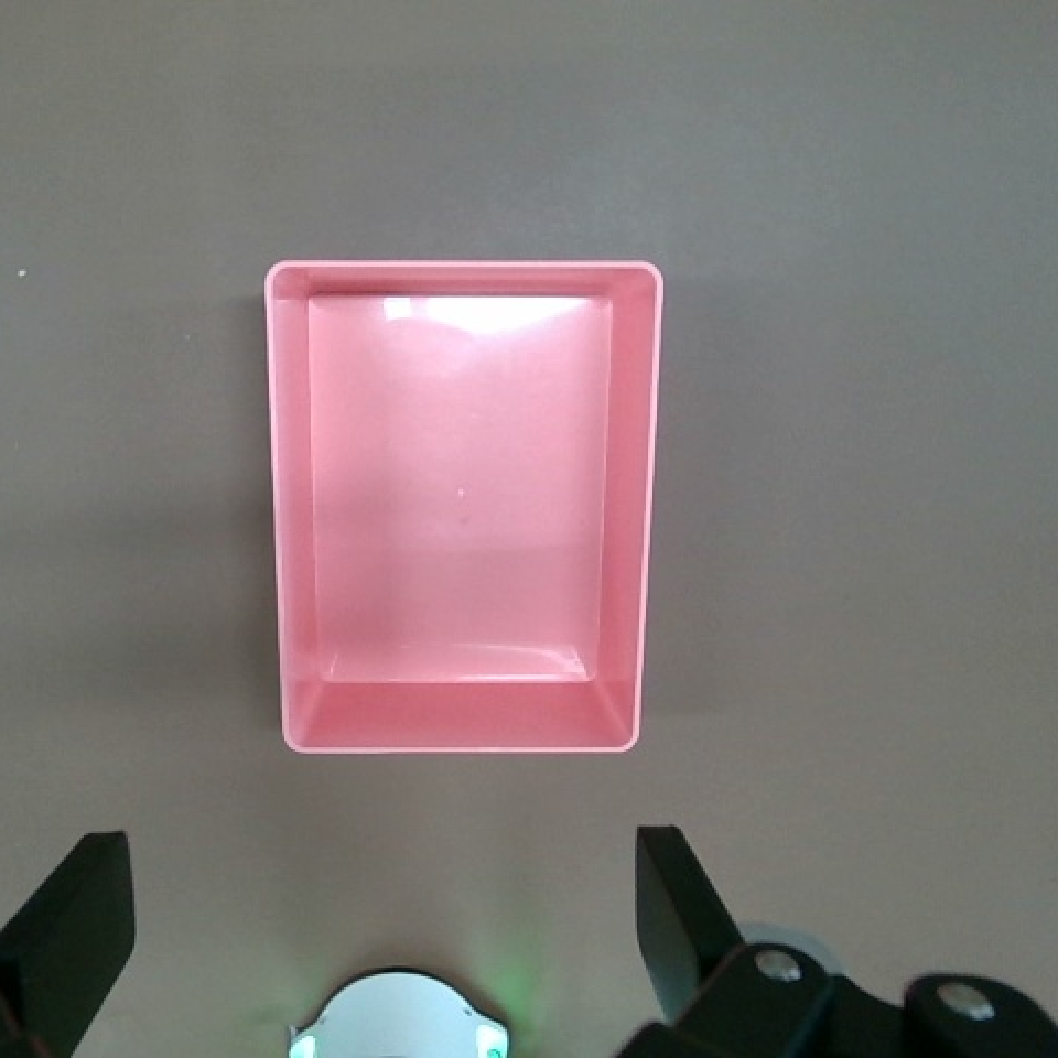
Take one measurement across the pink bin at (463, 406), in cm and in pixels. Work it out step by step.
Actual size ≈ 24.5 cm
Opposite edges: (276, 505), (649, 505)
Size in pixels = 649 − 276 = 373 px
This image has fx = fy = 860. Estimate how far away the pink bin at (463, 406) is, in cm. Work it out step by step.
Distance from the camera = focal length × actual size / size in pixels = 860 × 24.5 / 373 = 56.5 cm
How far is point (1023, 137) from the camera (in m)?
0.583
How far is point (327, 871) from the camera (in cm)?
71.0
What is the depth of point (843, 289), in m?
0.606
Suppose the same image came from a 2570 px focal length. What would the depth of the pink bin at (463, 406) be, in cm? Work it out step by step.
Distance from the camera = focal length × actual size / size in pixels = 2570 × 24.5 / 373 = 168.8 cm
